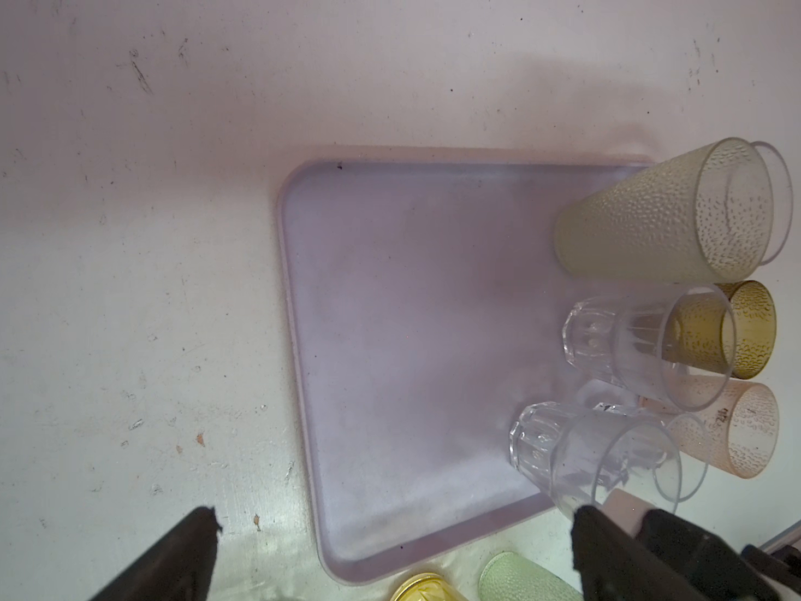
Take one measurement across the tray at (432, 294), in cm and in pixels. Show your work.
Actual size ≈ 27.3 cm
Edge pixels: (453, 547), (459, 164)
Size in pixels = sqrt((459 - 453)^2 + (547 - 164)^2) = 383 px
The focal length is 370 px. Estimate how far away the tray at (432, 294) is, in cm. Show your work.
Distance from the camera = focal length * actual size / size in pixels = 370 * 27.3 / 383 = 26.4 cm
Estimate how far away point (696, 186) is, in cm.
20.7
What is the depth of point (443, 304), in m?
0.28
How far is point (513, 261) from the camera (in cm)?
29.9
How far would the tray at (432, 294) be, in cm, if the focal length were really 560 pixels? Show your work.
Distance from the camera = focal length * actual size / size in pixels = 560 * 27.3 / 383 = 39.9 cm
